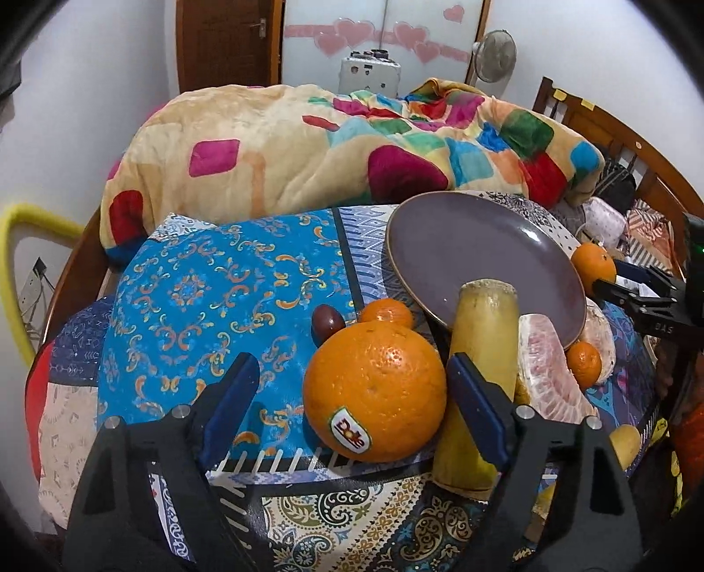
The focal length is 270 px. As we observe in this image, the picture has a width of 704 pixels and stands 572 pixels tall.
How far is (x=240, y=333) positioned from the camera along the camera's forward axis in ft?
0.533

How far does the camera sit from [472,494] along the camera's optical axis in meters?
0.086

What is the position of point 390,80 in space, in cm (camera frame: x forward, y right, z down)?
(127.2, 22.1, -121.1)

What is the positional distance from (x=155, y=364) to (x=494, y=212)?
335 mm

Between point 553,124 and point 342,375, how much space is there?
79.5 centimetres

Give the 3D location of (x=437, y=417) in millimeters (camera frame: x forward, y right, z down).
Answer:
(100, 36, 56)

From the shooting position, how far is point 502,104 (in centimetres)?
58.4

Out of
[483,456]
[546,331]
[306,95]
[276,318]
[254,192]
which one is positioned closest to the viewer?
[483,456]

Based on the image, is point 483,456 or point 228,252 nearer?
point 483,456

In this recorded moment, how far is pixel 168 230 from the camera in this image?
0.280 meters

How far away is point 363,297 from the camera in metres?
0.192

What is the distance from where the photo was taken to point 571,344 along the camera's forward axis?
5.62 inches

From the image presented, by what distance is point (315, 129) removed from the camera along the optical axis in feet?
1.479

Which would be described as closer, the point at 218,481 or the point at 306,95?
the point at 218,481

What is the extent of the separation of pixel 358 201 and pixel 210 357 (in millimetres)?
329

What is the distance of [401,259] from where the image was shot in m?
0.196

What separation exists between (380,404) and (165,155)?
55.6 cm

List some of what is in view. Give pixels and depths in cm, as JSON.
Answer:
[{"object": "dark red fruit", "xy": [328, 320], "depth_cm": 15.9}, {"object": "pomelo wedge", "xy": [549, 369], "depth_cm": 11.9}, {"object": "tilted purple plate", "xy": [479, 260], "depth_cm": 22.1}, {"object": "colourful quilt", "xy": [334, 145], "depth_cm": 41.5}, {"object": "Dole sticker", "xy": [350, 431], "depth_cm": 9.0}]
